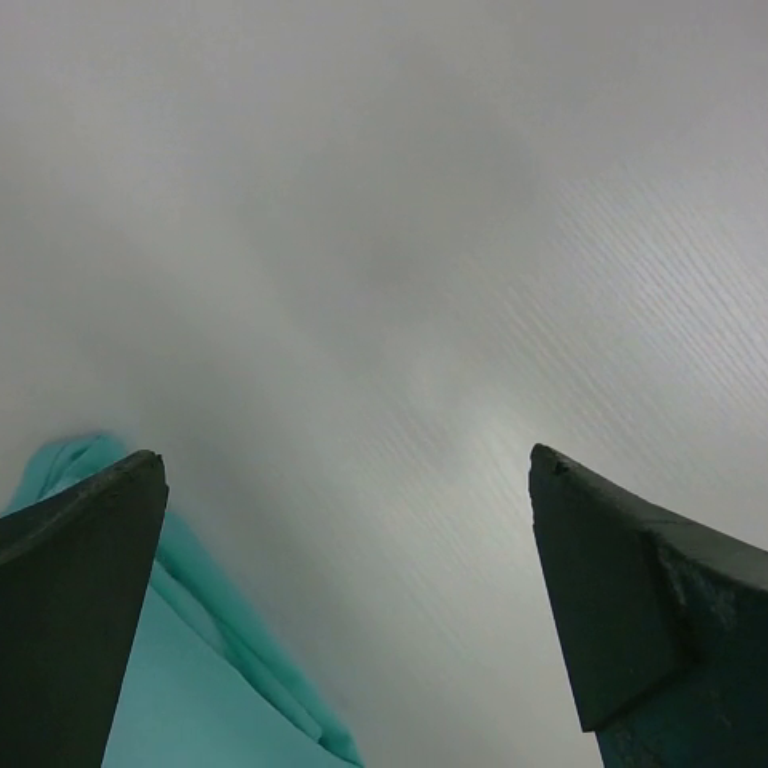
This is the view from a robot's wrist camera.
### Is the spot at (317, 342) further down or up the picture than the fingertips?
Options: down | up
up

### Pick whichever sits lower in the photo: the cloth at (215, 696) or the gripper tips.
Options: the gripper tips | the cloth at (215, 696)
the cloth at (215, 696)

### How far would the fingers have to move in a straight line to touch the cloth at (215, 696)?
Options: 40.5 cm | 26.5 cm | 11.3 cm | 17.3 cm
17.3 cm

